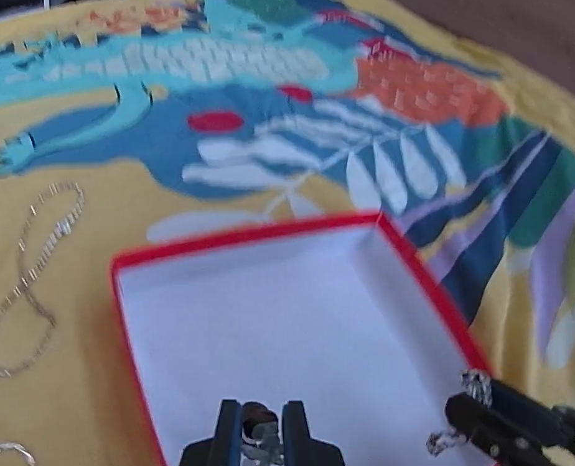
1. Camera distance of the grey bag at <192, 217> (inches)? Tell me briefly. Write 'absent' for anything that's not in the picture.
absent
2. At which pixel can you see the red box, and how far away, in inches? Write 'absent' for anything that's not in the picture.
<418, 279>, 10.6 in
